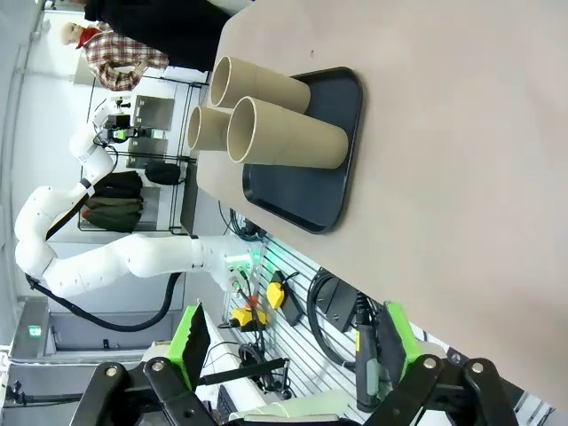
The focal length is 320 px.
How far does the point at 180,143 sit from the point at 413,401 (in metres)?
4.410

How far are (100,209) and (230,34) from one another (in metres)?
3.437

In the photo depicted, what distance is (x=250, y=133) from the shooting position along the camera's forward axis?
441 mm

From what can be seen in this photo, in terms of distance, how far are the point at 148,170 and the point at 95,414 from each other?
13.598 feet

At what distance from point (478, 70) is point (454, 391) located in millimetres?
335

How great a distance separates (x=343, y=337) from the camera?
0.658 meters

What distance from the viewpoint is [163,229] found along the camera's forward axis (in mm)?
4280

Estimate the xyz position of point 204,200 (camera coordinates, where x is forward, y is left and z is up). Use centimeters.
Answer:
(362.3, 94.3, 26.8)

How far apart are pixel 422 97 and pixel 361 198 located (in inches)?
6.31

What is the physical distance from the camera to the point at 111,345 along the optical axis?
443.8 cm

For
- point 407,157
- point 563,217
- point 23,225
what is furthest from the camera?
point 23,225

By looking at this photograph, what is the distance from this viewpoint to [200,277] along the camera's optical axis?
383.5cm

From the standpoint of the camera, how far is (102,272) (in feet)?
2.536

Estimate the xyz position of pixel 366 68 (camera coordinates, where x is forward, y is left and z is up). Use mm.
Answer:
(425, -118, 228)

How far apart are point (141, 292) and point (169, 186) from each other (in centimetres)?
150.9

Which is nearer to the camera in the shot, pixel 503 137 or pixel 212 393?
pixel 503 137

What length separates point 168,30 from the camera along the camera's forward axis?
146.2 cm

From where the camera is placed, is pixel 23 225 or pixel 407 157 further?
pixel 23 225

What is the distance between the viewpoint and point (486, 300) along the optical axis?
27.7cm

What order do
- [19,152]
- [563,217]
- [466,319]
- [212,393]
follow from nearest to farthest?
1. [563,217]
2. [466,319]
3. [212,393]
4. [19,152]

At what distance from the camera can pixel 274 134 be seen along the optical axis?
0.377 metres

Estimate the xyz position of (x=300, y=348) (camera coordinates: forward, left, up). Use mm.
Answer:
(790, -37, -324)

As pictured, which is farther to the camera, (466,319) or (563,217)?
(466,319)
